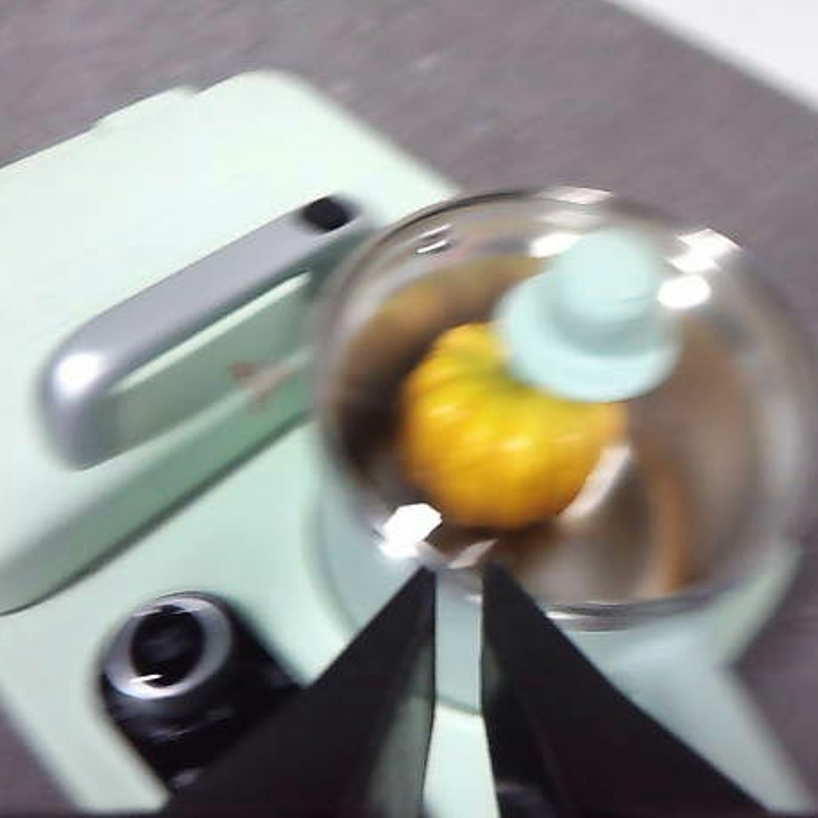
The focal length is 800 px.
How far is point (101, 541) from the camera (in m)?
0.276
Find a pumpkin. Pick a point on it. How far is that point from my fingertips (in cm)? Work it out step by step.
Where the fingertips would meet: pixel (462, 593), depth ≈ 12.3 cm
Pumpkin: pixel (500, 451), depth ≈ 27.5 cm
Ahead = object depth − fingertip depth = 27.5 − 12.3 = 15.2 cm
Right of the fingertips ≈ 1.4 cm
Down from the fingertips ≈ -1.2 cm
Straight-line distance = √(ahead² + right² + down²) = √(15.2² + 1.4² + (-1.2)²) = 15.3 cm
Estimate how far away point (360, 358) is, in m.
0.273
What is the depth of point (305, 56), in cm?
59.0
